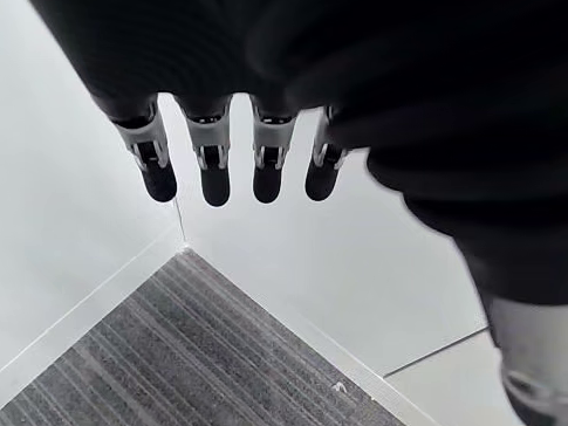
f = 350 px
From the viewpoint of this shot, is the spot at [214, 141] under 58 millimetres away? no
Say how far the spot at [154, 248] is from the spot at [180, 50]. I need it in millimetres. 581
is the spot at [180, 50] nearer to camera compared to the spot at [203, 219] yes
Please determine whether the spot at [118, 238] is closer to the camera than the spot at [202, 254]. yes
